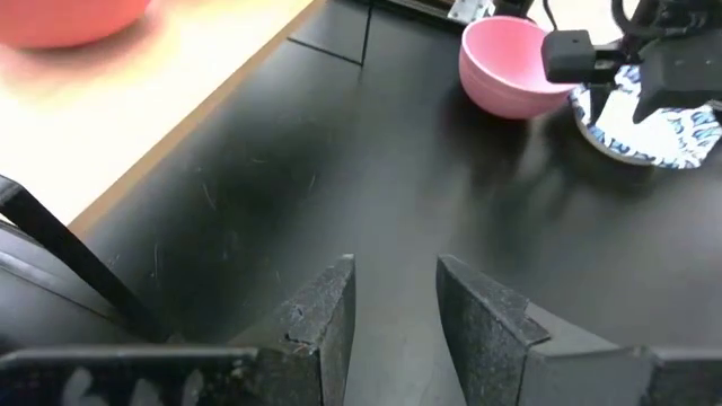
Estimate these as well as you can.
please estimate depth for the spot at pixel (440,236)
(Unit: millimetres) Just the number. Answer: 357
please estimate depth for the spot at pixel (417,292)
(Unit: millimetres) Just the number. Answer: 322
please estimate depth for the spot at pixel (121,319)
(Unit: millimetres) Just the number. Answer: 281
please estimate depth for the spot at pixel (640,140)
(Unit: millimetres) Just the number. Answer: 436
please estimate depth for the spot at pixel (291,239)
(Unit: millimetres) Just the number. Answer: 335
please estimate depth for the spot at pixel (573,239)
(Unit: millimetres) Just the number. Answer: 374
